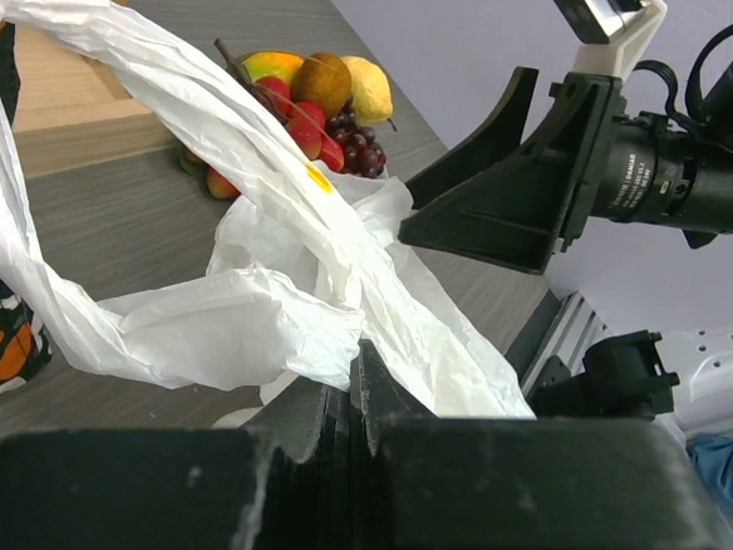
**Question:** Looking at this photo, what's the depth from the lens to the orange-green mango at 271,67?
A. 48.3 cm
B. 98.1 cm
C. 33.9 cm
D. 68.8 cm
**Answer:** A. 48.3 cm

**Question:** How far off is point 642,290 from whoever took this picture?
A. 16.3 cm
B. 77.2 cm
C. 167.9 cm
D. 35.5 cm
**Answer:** B. 77.2 cm

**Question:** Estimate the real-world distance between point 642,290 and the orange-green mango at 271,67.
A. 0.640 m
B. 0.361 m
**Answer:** A. 0.640 m

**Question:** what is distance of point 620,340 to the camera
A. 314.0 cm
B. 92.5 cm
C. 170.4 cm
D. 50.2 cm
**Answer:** D. 50.2 cm

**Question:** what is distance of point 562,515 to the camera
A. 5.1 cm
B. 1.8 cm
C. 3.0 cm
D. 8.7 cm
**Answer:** C. 3.0 cm

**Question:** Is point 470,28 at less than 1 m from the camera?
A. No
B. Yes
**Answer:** B. Yes

